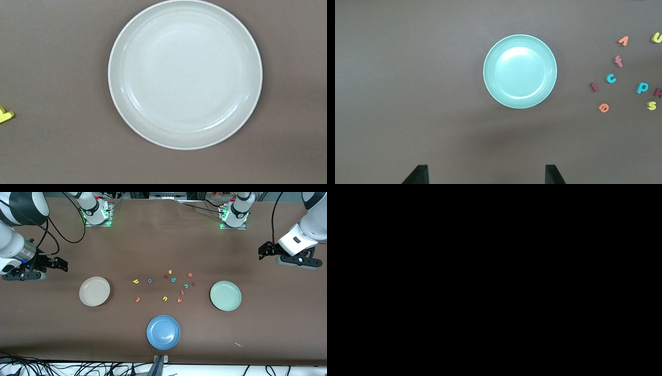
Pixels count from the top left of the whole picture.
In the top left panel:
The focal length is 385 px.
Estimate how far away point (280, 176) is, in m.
0.542
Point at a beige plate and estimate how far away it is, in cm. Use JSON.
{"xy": [186, 74], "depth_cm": 51.0}
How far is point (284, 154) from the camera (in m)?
0.536
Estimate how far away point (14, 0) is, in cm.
49.8
